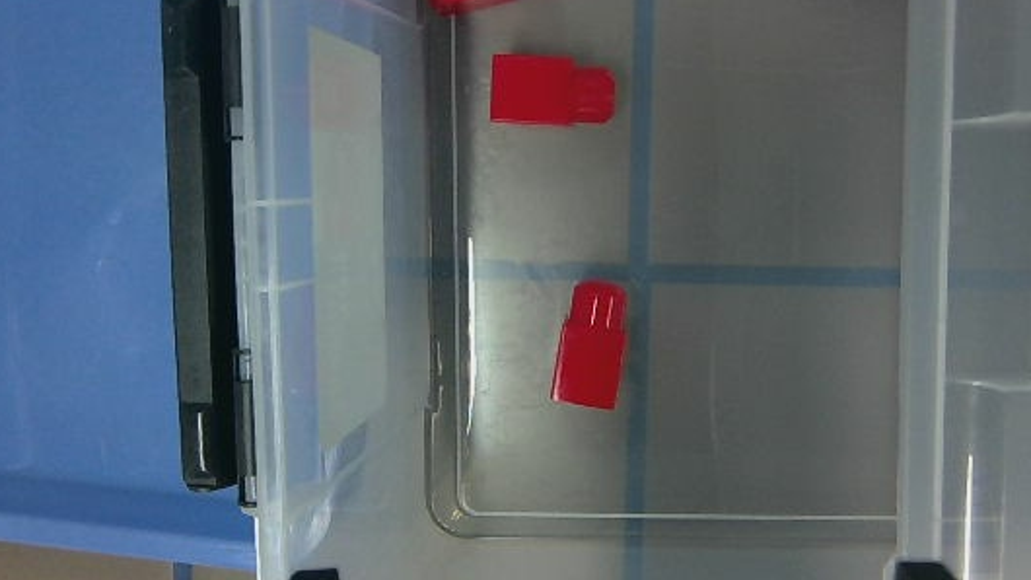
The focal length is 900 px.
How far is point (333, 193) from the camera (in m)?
0.327
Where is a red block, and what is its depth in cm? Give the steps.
Location: (590, 345)
Opposite edges: (582, 405), (604, 283)
Size in pixels = sqrt((604 - 582)^2 + (405 - 283)^2) = 124 px
Real size: about 5.8 cm
Depth = focal length * real size / size in pixels = 900 * 5.8 / 124 = 42.1 cm
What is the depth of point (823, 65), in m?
0.434
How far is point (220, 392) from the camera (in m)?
0.314
